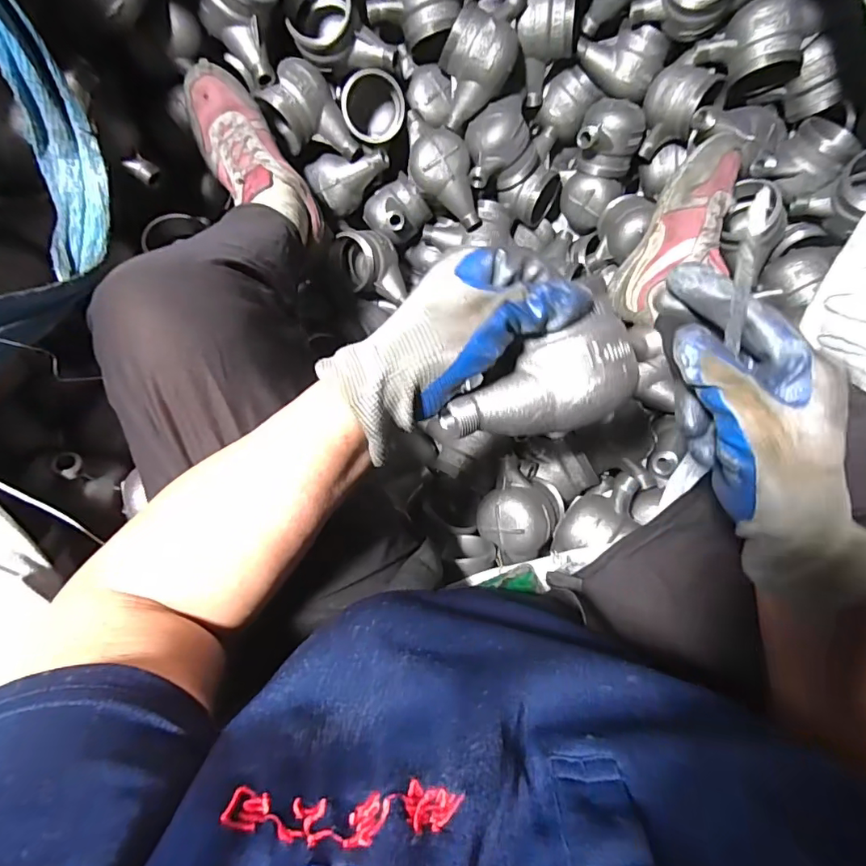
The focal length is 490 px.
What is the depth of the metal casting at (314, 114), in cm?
61.9
